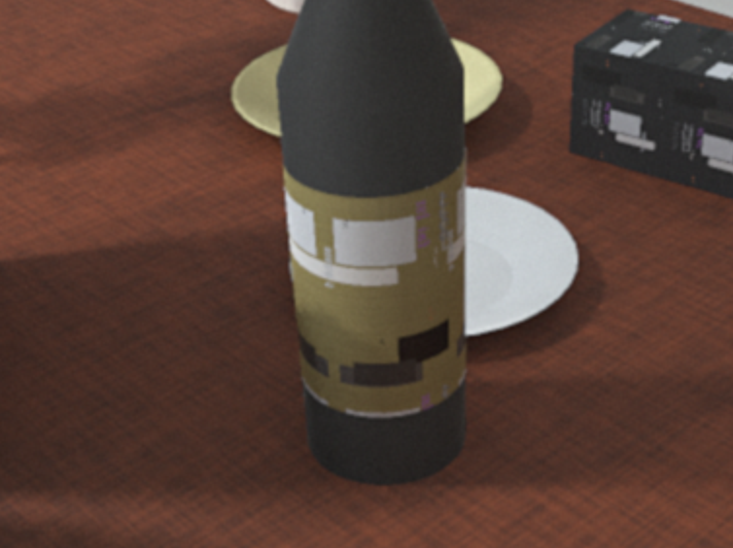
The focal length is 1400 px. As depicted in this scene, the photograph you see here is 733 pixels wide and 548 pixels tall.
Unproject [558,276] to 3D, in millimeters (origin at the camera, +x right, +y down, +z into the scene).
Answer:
(102, 2, 748)

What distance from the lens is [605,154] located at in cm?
88.0

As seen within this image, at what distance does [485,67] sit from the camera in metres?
0.959

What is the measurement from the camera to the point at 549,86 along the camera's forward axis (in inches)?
38.64

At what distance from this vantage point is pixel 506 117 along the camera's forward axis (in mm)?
944

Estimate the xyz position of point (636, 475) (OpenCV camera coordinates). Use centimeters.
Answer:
(12.2, 9.1, 63.4)

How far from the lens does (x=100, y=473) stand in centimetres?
65.1

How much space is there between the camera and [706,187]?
845mm

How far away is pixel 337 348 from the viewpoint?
23.62 inches

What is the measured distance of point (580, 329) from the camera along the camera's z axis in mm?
733

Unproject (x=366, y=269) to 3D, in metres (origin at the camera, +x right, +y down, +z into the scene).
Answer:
(0.000, -0.002, 0.573)

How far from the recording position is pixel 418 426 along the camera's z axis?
62.1cm
